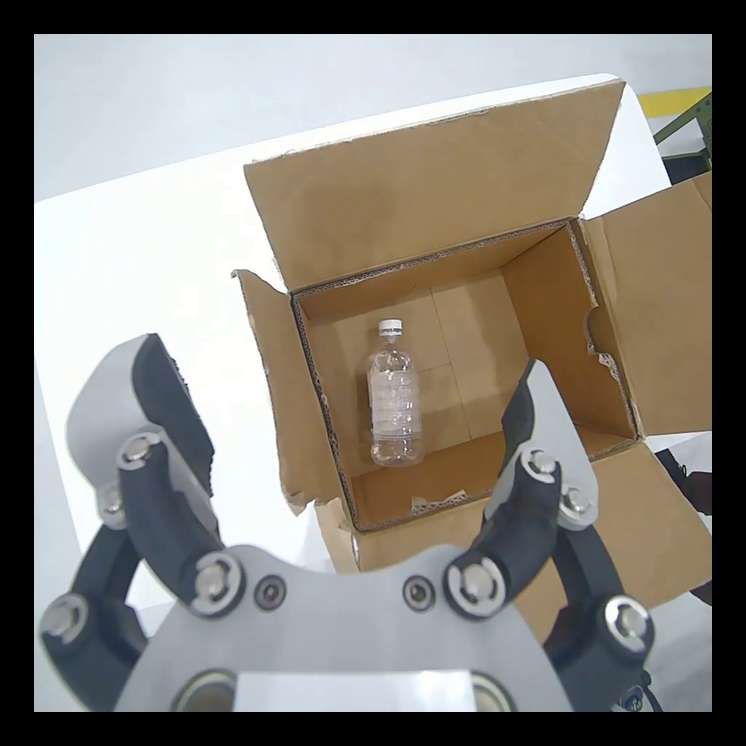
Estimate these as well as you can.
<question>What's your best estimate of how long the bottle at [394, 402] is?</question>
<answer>Tip to tip, the bottle at [394, 402] measures about 184 millimeters.</answer>
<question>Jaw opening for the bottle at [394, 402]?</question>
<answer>The estimated width of the bottle at [394, 402] is 63 millimeters.</answer>
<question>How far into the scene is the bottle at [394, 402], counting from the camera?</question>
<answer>Looking through the camera, the bottle at [394, 402] is about 431 millimeters away.</answer>
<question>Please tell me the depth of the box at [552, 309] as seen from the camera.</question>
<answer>Seen from the camera, the box at [552, 309] lies at a depth of 422 millimeters.</answer>
